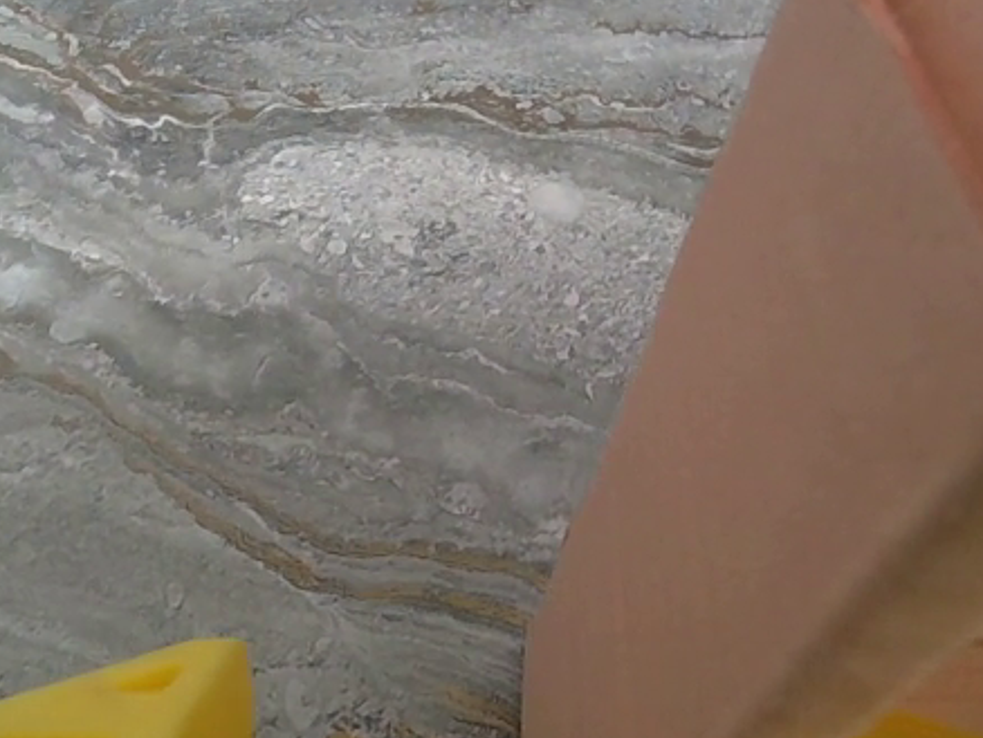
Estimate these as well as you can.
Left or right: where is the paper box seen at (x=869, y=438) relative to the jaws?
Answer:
right
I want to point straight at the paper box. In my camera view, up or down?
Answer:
up
